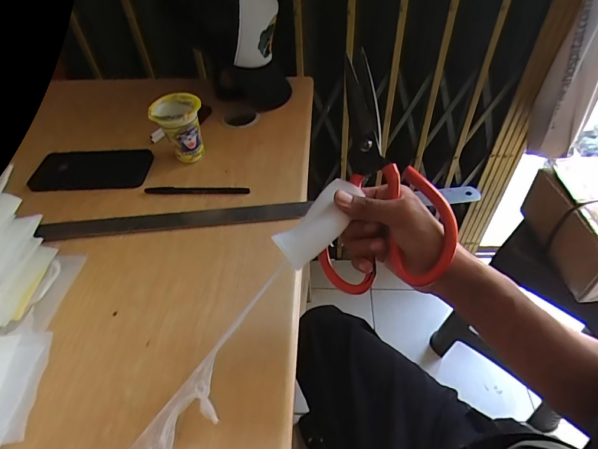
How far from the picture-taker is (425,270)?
311mm

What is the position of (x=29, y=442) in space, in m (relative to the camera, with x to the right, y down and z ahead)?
(-0.232, 0.187, 0.328)

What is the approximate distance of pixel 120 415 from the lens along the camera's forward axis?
340mm

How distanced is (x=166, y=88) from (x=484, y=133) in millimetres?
798

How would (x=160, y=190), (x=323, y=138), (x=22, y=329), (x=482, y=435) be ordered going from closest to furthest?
1. (x=22, y=329)
2. (x=482, y=435)
3. (x=160, y=190)
4. (x=323, y=138)

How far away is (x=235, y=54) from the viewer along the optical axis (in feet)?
1.838

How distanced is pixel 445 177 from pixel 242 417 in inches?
37.70

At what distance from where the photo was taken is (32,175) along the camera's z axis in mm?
557

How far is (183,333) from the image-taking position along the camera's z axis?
385mm

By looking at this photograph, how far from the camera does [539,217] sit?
2.751 ft

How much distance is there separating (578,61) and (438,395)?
25.96 inches

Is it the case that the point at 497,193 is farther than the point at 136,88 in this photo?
Yes

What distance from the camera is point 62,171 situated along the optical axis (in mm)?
556

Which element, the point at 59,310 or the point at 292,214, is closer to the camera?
the point at 59,310

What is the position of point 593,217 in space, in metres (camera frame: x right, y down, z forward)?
(0.521, -0.012, 0.674)

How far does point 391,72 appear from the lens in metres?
0.719

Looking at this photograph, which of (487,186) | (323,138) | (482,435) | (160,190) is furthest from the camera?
(487,186)

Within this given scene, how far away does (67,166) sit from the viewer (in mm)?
561

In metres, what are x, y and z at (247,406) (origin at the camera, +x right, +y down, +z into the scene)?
(-0.045, 0.158, 0.333)

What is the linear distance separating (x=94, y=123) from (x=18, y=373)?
1.441 feet

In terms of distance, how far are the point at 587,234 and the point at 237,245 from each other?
25.21 inches

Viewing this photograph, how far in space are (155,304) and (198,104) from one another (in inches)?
10.66
